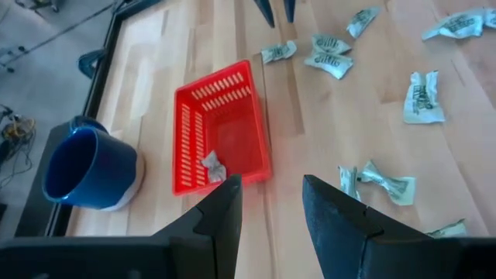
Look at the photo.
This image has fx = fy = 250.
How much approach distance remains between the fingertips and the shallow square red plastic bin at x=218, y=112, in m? 0.262 metres
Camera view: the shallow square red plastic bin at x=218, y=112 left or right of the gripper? left
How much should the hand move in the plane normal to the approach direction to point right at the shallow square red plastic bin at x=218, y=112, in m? 0.058 metres to the left, 0.030 metres down
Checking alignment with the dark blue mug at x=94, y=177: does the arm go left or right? left
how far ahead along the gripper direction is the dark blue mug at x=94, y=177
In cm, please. 17.7 centimetres
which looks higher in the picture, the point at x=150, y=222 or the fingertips the fingertips
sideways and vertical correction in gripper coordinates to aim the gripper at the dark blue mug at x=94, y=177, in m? 0.204 metres to the left, 0.091 metres down
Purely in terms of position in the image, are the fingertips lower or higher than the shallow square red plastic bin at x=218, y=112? lower
